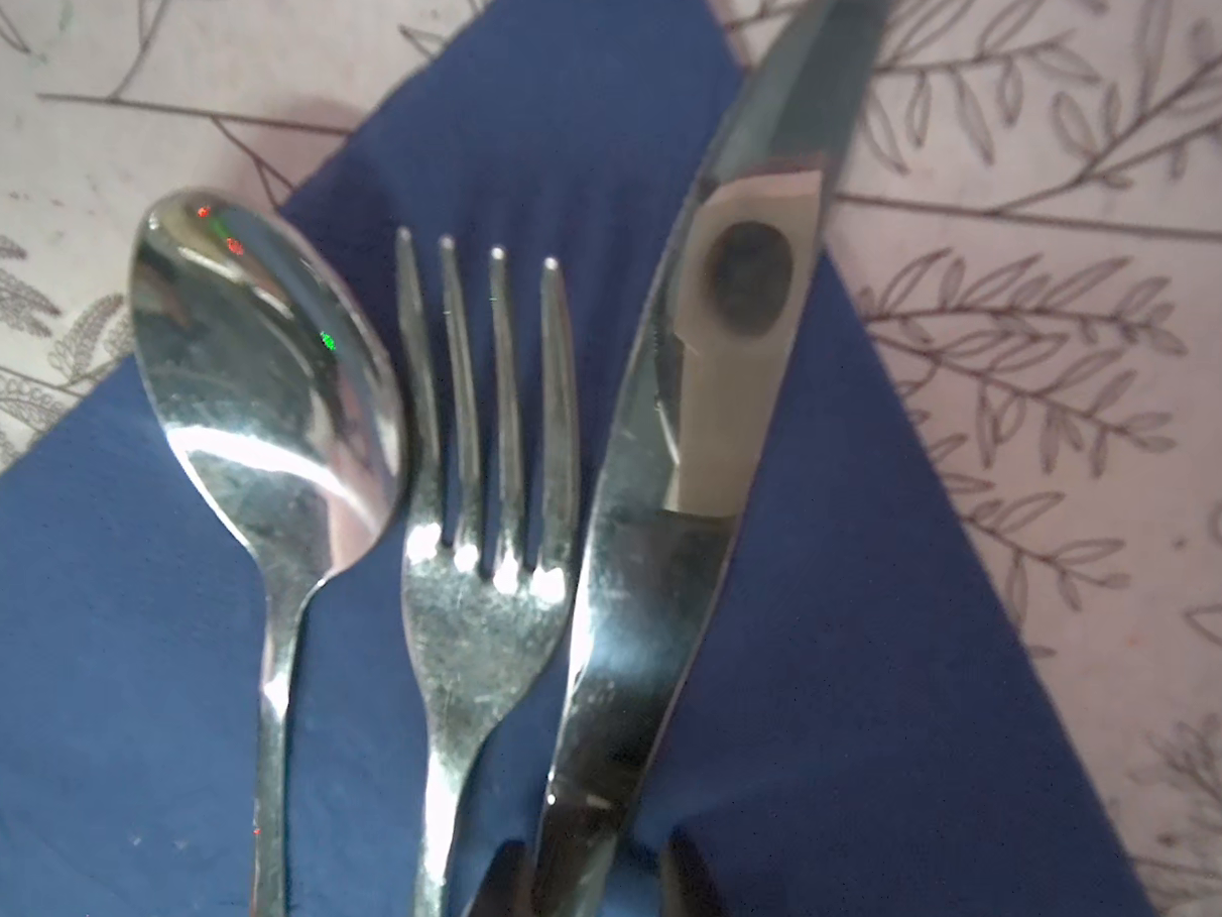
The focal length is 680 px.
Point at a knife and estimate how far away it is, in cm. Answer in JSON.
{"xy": [743, 244], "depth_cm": 6.9}
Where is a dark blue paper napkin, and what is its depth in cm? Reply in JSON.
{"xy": [24, 723], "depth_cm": 11.7}
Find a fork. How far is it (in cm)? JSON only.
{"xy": [481, 614], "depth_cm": 8.8}
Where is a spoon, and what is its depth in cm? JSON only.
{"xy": [259, 353], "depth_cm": 7.5}
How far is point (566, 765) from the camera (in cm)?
9.1
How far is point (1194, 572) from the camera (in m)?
0.070
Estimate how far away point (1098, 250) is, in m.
0.065
